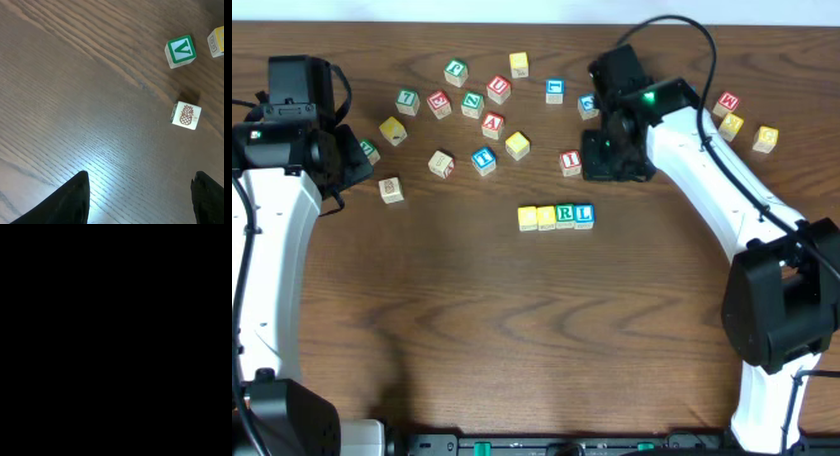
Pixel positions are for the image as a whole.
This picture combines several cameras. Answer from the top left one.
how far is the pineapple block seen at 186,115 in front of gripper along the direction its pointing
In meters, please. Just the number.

0.154

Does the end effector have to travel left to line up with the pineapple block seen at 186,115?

no

